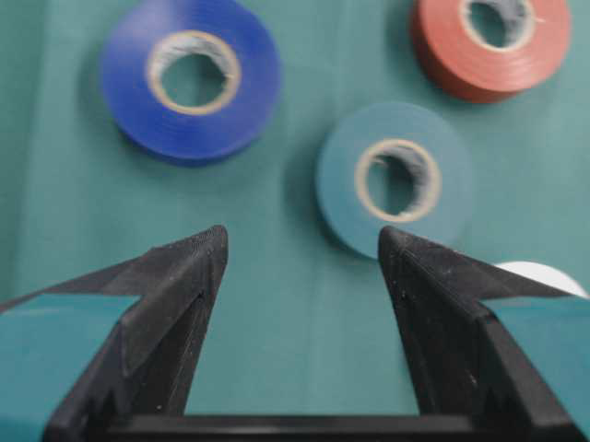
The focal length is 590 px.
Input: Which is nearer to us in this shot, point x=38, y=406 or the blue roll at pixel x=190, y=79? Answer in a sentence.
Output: In the depth comparison of point x=38, y=406 and the blue roll at pixel x=190, y=79, the closer one is point x=38, y=406.
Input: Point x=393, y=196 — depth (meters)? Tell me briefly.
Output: The camera sees point x=393, y=196 at a depth of 0.27 meters.
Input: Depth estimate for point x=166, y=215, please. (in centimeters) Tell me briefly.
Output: Point x=166, y=215 is at a depth of 25 centimeters.
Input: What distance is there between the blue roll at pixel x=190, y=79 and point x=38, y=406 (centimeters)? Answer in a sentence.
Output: The segment joining the blue roll at pixel x=190, y=79 and point x=38, y=406 has a length of 20 centimeters.
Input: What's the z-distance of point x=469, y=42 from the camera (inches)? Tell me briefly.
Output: Point x=469, y=42 has a depth from the camera of 11 inches.
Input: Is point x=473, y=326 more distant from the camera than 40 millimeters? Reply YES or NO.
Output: YES
